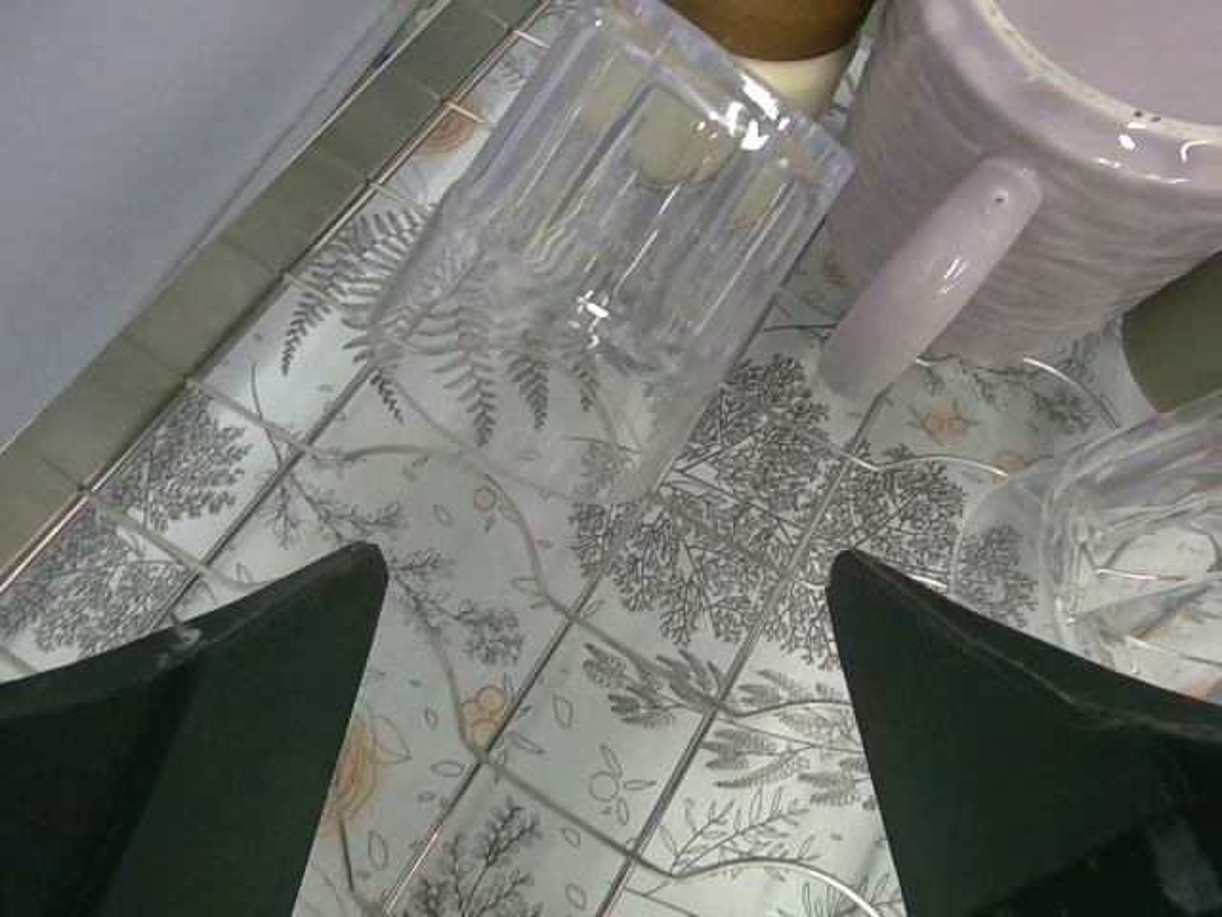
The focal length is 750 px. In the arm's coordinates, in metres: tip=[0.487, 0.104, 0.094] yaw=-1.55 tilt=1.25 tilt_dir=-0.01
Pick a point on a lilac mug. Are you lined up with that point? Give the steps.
Lilac mug: at (1033, 142)
Spot straight below the gripper: (576, 629)
Error right in the picture ≈ 0.077 m
Error up in the picture ≈ 0.068 m
Picture right, in the arm's axes = (cos(yaw), sin(yaw)) = (cos(-1.55), sin(-1.55)) = (0.021, -1.000)
Picture up, in the arm's axes = (-sin(yaw), cos(yaw)) = (1.000, 0.021)
Move = error right × picture right + error up × picture up = 0.077 × (0.021, -1.000) + 0.068 × (1.000, 0.021) = (0.070, -0.076) m
Target = tip + move = (0.487, 0.104) + (0.070, -0.076) = (0.557, 0.028) m
Length of the move = √(0.070² + (-0.076)²) = 0.103 m
Lined up (within 0.02 m)? 0.103 ≥ 0.02, so no
